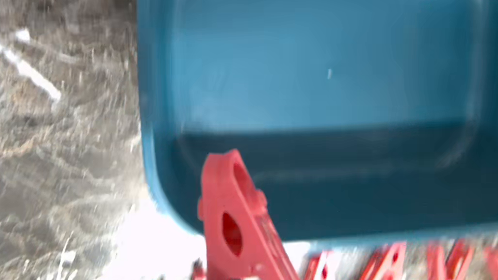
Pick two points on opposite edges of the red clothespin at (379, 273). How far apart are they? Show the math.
Actual size ≈ 2.7 cm
Edge pixels: (363, 271), (401, 277)
Size in pixels = √((401 − 363)² + (277 − 271)²) = 38 px
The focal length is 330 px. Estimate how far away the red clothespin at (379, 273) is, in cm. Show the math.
Depth = focal length × actual size / size in pixels = 330 × 2.7 / 38 = 23.4 cm
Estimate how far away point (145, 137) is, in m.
0.149
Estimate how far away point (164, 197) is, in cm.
15.4
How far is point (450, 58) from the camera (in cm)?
22.9
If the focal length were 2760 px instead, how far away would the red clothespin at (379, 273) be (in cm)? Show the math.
Depth = focal length × actual size / size in pixels = 2760 × 2.7 / 38 = 196.1 cm
